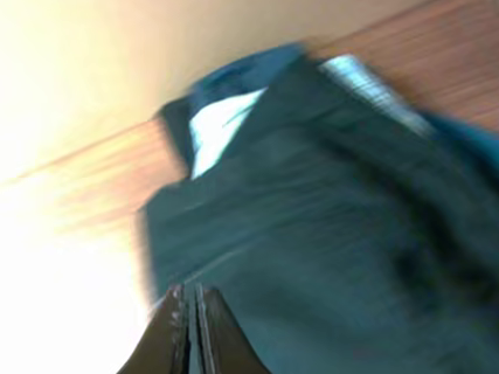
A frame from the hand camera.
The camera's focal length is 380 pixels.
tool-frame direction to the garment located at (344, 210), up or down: down
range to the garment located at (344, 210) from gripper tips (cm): 20.6
